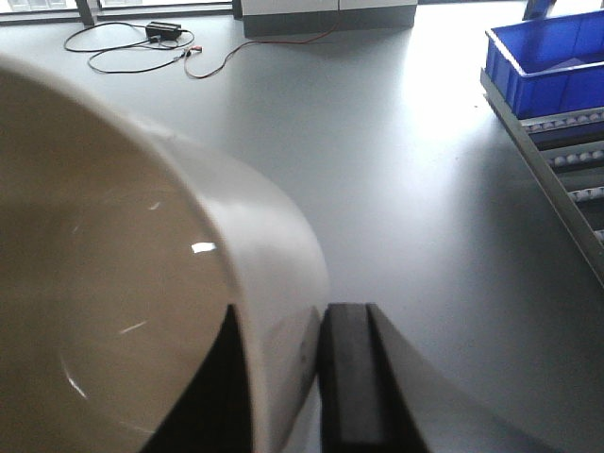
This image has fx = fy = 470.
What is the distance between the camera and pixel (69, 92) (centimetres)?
11.4 centimetres
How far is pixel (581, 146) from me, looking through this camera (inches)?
54.6 inches
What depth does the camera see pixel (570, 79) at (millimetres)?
1407 millimetres
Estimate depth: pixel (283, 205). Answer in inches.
5.5 inches
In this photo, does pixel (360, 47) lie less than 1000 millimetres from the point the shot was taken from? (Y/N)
N
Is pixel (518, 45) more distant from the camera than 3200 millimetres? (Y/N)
N
